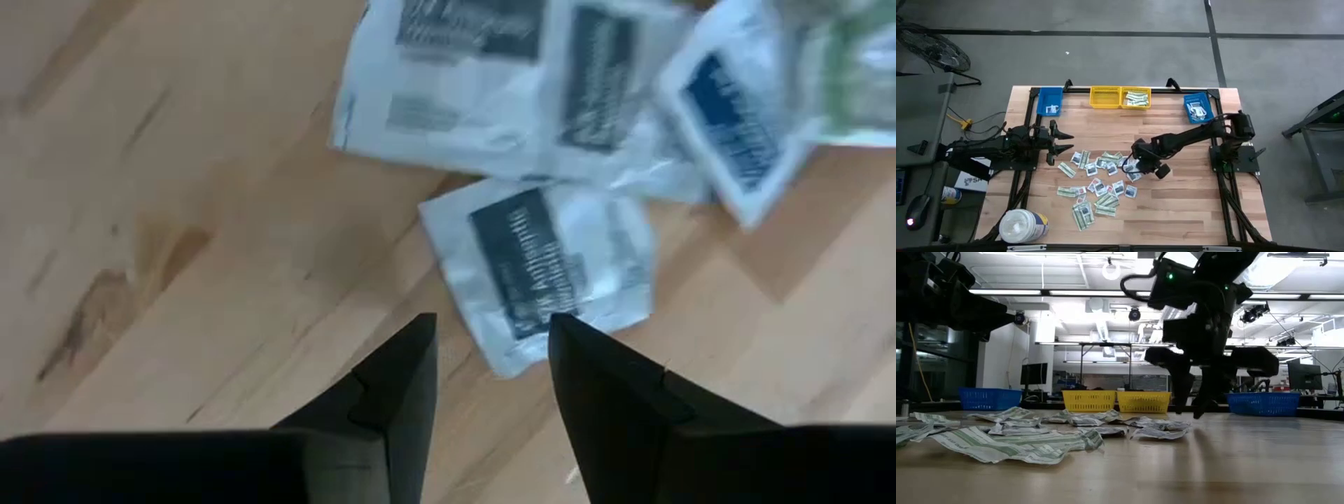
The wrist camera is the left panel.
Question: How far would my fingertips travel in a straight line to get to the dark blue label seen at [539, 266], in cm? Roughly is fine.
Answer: approx 2 cm

